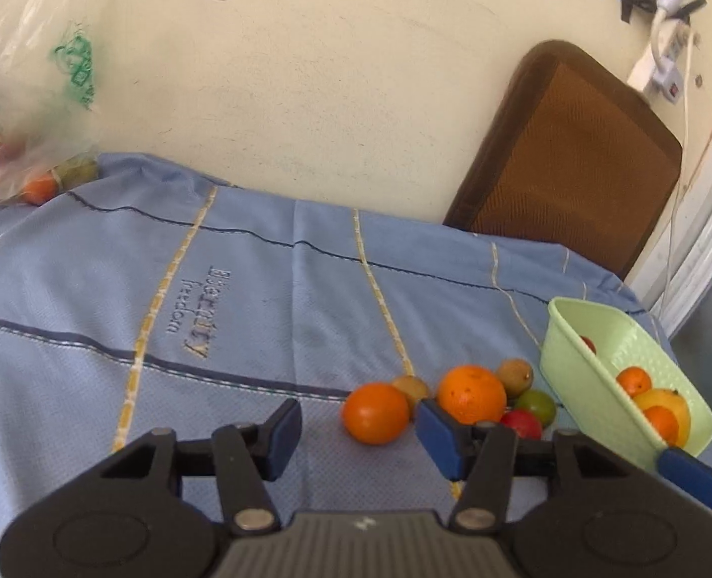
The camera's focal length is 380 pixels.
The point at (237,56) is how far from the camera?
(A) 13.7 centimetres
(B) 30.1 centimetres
(B)
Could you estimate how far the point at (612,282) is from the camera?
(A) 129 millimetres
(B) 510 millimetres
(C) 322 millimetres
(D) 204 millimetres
(B)
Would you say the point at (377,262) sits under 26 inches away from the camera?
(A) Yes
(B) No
(A)
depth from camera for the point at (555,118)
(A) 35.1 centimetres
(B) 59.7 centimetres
(A)
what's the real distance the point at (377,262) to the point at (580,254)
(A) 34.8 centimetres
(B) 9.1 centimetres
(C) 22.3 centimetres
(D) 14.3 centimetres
(A)
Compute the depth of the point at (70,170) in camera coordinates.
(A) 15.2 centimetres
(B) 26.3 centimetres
(B)
